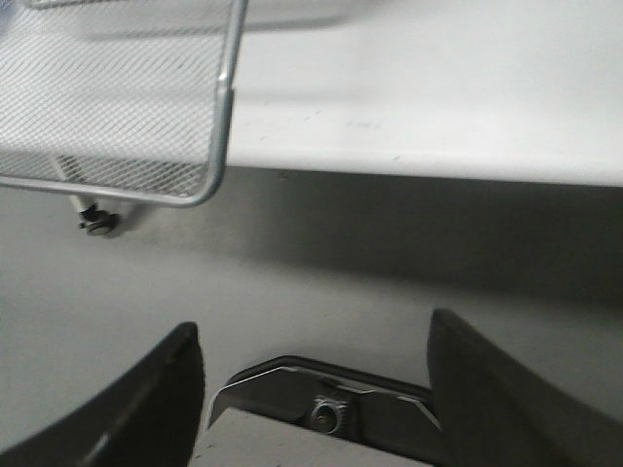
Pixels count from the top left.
Q1. Is point 551,231 at a shallower depth than point 93,116?
A1. no

Q2. between point 184,283 and point 67,67 which is further from camera
A2. point 184,283

Q3. At what distance from the camera does point 496,344 appear, in mm?
A3. roughly 948mm

